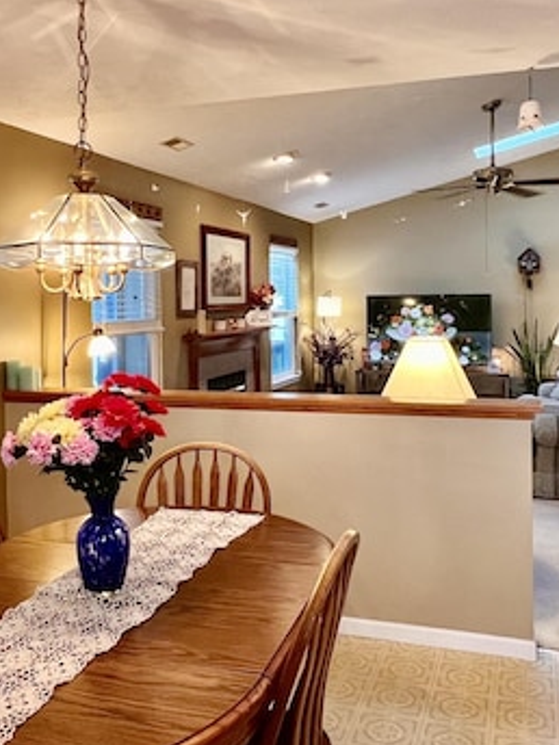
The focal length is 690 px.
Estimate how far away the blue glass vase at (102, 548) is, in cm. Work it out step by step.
Edge pixels: (102, 491), (102, 592)
Real span ≈ 24.6 cm
Span in pixels = 592 − 491 = 101 px
Distance from the camera = focal length × real span / span in pixels = 690 × 24.6 / 101 = 168.1 cm
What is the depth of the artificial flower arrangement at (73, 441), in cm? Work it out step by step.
Edge pixels: (3, 462), (161, 391)
Real span ≈ 40.6 cm
Span in pixels = √((161 − 3)² + (462 − 391)²) = 173 px
Distance from the camera = focal length × real span / span in pixels = 690 × 40.6 / 173 = 161.9 cm
